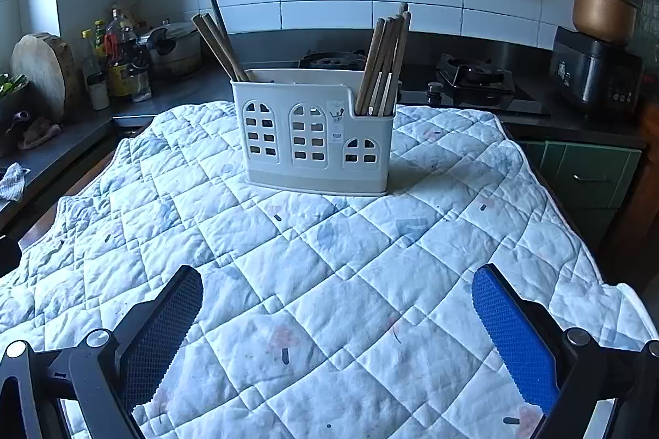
From the lens, the white slotted utensil holder is about 15.7 inches away.
Straight-line distance, the quilted white cloth at <337, 350> to the white slotted utensil holder at <303, 139>: 9.6 inches.
The width across the white slotted utensil holder works out to 7.4 inches.
